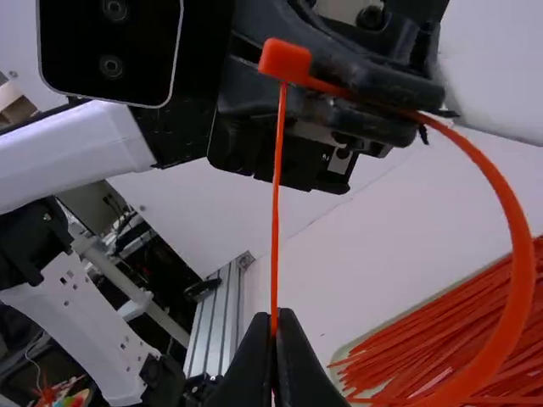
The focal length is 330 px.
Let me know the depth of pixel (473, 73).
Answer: 0.661 m
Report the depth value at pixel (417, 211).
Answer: 0.650 m
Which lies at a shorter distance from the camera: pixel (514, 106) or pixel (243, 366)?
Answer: pixel (243, 366)
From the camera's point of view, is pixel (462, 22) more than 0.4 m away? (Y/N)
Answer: Y
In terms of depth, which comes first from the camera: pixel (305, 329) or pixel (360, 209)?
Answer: pixel (305, 329)
